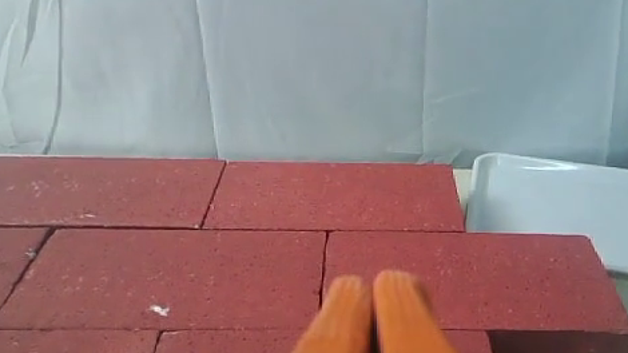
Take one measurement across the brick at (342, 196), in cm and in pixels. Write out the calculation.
Real size ≈ 23.4 cm
Edge pixels: (216, 195), (457, 197)
Apparent size = √((457 - 216)² + (197 - 195)²) = 241 px
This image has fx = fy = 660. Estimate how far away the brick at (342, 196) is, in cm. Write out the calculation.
Depth = focal length × real size / apparent size = 660 × 23.4 / 241 = 64.1 cm
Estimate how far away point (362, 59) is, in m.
0.747
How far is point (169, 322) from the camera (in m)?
0.486
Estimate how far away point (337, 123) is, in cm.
78.7
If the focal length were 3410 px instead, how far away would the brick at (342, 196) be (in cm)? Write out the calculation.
Depth = focal length × real size / apparent size = 3410 × 23.4 / 241 = 331.1 cm
